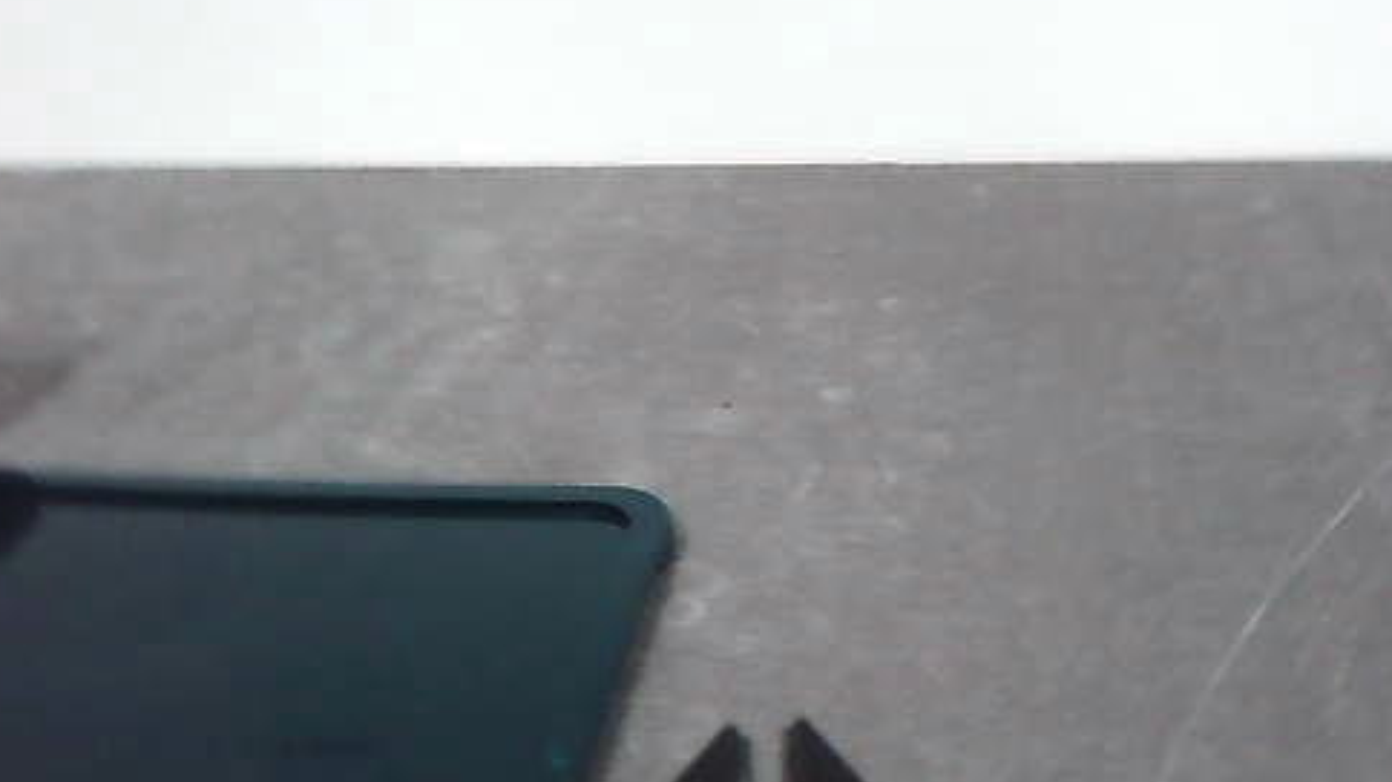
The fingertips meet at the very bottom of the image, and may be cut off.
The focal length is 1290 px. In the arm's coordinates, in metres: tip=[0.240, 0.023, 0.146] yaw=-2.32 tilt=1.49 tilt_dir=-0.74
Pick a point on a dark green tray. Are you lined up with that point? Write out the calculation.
Dark green tray: pixel (145, 688)
Going straight down, the gripper lands: below the image
Error right in the image ≈ -0.177 m
Error up in the image ≈ 0.184 m
Image right, in the arm's axes = (cos(yaw), sin(yaw)) = (cos(-2.32), sin(-2.32)) = (-0.681, -0.732)
Image up, in the arm's axes = (-sin(yaw), cos(yaw)) = (0.732, -0.681)
Move = error right × image right + error up × image up = -0.177 × (-0.681, -0.732) + 0.184 × (0.732, -0.681) = (0.255, 0.004) m
Goal = tip + move = (0.240, 0.023) + (0.255, 0.004) = (0.495, 0.027) m
Length of the move = √(0.255² + 0.004²) = 0.255 m
Lined up (within 0.02 m)? 0.255 ≥ 0.02, so no
